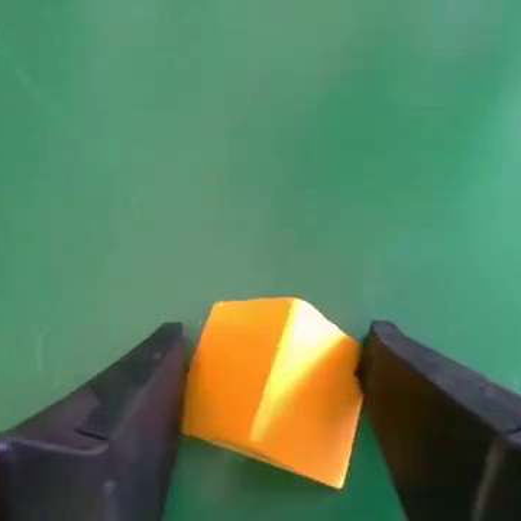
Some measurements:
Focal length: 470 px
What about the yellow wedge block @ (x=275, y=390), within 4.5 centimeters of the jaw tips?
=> yep
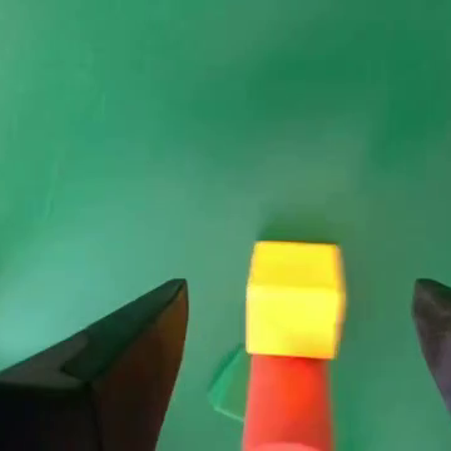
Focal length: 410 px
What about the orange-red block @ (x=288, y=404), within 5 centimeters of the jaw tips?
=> yep
